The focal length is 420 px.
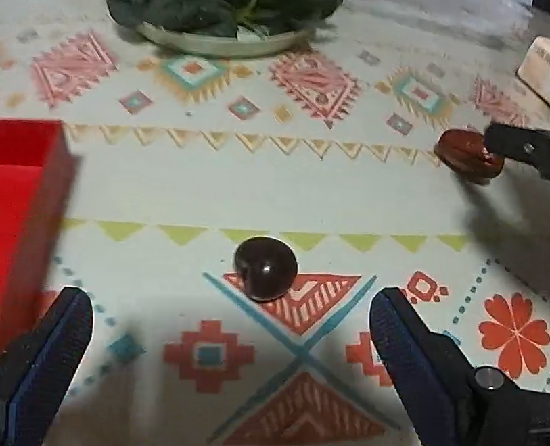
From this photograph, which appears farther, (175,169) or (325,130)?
(325,130)

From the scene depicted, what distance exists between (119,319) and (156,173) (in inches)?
3.41

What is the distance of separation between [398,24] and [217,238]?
0.34 metres

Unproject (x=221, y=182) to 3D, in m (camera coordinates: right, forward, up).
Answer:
(-0.029, 0.224, 0.022)

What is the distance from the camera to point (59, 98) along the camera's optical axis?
242mm

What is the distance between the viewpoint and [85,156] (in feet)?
0.71

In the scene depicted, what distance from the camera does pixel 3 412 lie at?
0.06m

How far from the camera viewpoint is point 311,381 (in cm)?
16.8

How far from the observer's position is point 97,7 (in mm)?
323

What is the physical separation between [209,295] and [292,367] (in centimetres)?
4.9

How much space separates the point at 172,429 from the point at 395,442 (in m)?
0.09

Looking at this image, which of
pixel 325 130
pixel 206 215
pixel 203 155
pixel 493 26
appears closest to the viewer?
pixel 206 215

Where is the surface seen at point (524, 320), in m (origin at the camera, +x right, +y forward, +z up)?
(0.144, 0.204, -0.059)

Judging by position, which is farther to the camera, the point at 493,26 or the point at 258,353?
the point at 493,26

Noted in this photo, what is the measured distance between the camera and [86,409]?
141mm

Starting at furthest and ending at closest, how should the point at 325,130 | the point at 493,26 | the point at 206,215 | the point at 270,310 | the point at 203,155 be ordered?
the point at 493,26 > the point at 325,130 > the point at 203,155 > the point at 206,215 > the point at 270,310

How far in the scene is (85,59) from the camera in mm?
271

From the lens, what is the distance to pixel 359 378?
0.566 ft

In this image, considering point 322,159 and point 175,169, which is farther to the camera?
point 322,159

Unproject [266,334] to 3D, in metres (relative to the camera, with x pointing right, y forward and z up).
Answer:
(-0.003, 0.178, -0.049)

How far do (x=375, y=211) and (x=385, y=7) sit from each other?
0.29 m

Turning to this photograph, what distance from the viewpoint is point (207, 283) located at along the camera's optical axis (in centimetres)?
18.7

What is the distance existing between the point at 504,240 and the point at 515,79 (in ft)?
0.83
